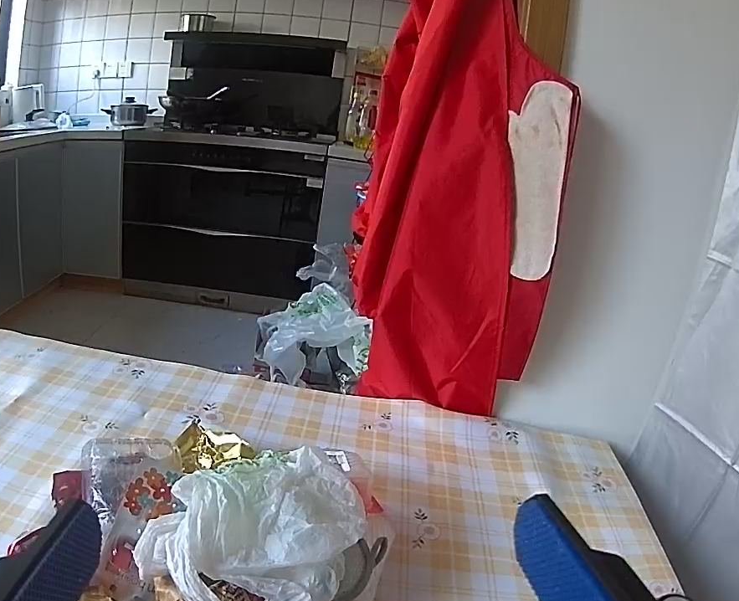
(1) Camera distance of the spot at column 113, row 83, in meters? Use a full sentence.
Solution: The spot at column 113, row 83 appears at a camera distance of 2.39 m.
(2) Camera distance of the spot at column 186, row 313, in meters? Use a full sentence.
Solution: The spot at column 186, row 313 appears at a camera distance of 2.14 m.
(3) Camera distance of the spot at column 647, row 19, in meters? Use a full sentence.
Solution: The spot at column 647, row 19 appears at a camera distance of 0.61 m.
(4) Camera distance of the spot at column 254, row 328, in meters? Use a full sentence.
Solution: The spot at column 254, row 328 appears at a camera distance of 2.13 m.
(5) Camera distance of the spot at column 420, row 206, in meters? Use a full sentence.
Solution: The spot at column 420, row 206 appears at a camera distance of 0.72 m.
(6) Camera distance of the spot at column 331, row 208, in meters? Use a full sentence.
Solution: The spot at column 331, row 208 appears at a camera distance of 2.09 m.
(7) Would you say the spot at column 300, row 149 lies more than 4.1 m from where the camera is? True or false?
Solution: False.
